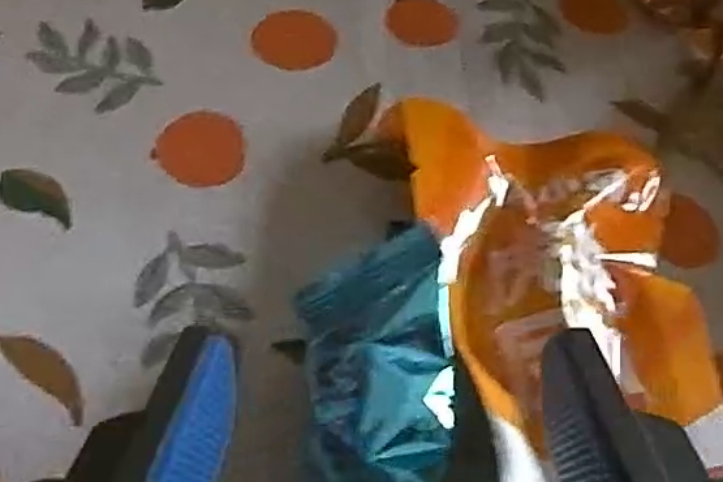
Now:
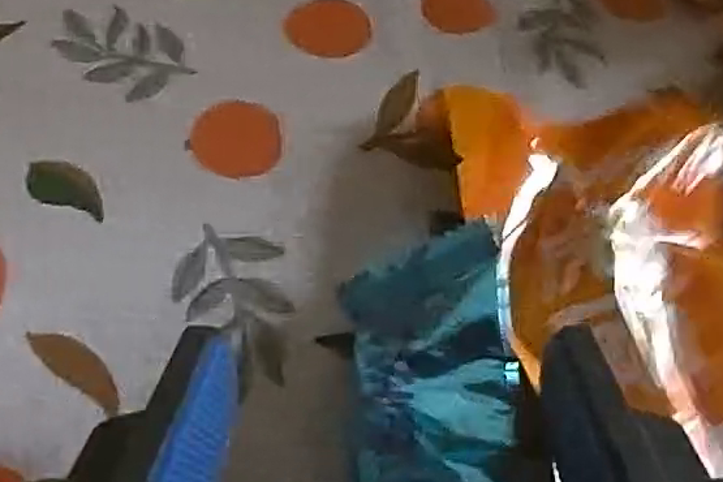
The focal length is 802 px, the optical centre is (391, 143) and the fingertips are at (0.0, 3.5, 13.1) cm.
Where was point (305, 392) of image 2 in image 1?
[261, 396]
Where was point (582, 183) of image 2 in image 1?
[534, 199]
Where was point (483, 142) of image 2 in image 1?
[439, 155]
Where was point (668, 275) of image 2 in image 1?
[614, 292]
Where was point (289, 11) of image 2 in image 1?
[256, 23]
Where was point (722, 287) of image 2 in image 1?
[663, 307]
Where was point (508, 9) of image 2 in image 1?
[472, 23]
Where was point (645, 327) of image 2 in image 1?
[603, 339]
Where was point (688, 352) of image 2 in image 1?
[632, 368]
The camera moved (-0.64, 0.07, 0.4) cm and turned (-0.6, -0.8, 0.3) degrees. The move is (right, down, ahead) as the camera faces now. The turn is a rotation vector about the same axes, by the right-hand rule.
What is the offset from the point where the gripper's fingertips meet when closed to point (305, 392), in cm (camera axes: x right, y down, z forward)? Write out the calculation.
In image 1: (261, 396)
Lens distortion: too large to triangulate
Depth by eye ≈ 14.0 cm
Right of the camera ≈ -1.6 cm
Down from the camera ≈ 4.5 cm
From the fingertips = (right, down, depth) - fingertips = (-1.6, 4.5, 14.0) - (0.0, 3.5, 13.1) = (-1.6, 1.0, 0.9) cm
Would closing now pinch that exact spot? maybe
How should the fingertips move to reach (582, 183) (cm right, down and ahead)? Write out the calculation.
In image 1: (534, 199)
Lens distortion: too large to triangulate
Depth by eye ≈ 16.1 cm
Right of the camera = (x - centre x) * depth / focal length = (582 - 391) * 16.1 / 802 = 3.8 cm
Down from the camera = (y - centre y) * depth / focal length = (183 - 143) * 16.1 / 802 = 0.8 cm
From the fingertips = (right, down, depth) - fingertips = (3.8, 0.8, 16.1) - (0.0, 3.5, 13.1) = (3.8, -2.7, 3.0) cm
Would closing now pinch that exact spot? no
